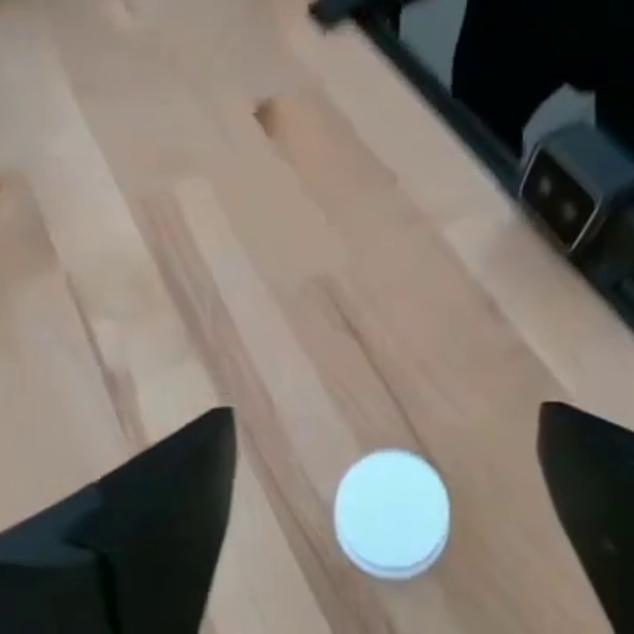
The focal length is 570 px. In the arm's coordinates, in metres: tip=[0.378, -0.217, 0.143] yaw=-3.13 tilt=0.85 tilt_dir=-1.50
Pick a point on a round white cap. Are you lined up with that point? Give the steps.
Round white cap: pixel (393, 502)
Where the gripper would land if it went straight down: (382, 503)
Gap right in the image ≈ 0.004 m
Gap up in the image ≈ 0.001 m
Image right, in the arm's axes = (cos(yaw), sin(yaw)) = (cos(-3.13), sin(-3.13)) = (-1.000, -0.012)
Image up, in the arm's axes = (-sin(yaw), cos(yaw)) = (0.012, -1.000)
Move = gap right × image right + gap up × image up = 0.004 × (-1.000, -0.012) + 0.001 × (0.012, -1.000) = (-0.004, -0.001) m
New position = tip + move = (0.378, -0.217) + (-0.004, -0.001) = (0.374, -0.218) m
Distance to move = √((-0.004)² + (-0.001)²) = 0.004 m
Lined up (within 0.02 m)? 0.004 < 0.02, so yes
